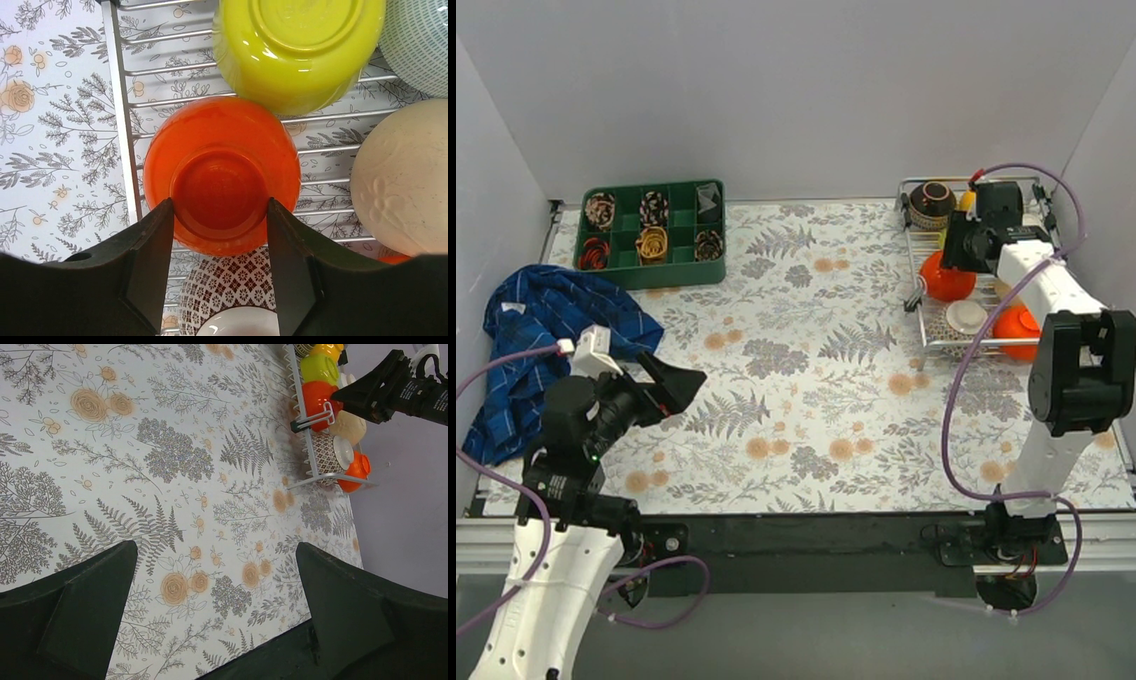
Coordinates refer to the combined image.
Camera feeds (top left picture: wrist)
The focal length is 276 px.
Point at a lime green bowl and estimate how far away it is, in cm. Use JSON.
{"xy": [298, 50], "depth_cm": 14.5}
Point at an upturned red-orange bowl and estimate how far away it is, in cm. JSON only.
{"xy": [221, 175], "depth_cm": 14.4}
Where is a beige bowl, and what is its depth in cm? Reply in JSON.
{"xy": [403, 175], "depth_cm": 15.9}
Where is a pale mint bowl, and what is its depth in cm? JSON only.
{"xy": [420, 38], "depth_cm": 16.1}
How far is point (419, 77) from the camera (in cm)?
17.9
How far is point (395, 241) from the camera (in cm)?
17.6
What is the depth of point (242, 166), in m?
0.142
